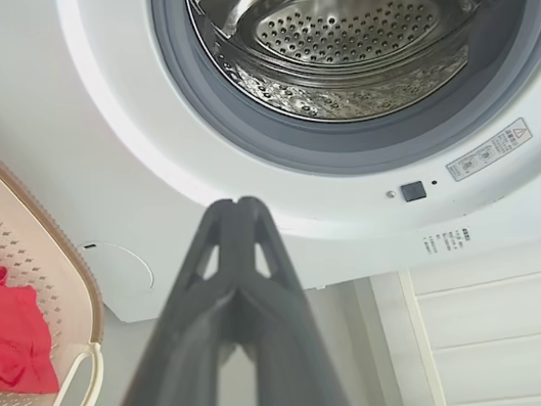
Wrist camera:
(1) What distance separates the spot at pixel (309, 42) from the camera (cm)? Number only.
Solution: 83.7
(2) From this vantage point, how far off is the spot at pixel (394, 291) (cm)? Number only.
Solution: 219.3
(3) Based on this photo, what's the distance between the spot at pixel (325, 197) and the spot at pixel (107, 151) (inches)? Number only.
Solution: 9.5
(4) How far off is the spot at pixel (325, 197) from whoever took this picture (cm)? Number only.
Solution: 56.1
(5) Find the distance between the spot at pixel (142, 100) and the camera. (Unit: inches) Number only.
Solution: 19.7
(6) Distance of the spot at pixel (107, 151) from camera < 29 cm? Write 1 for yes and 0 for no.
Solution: 0
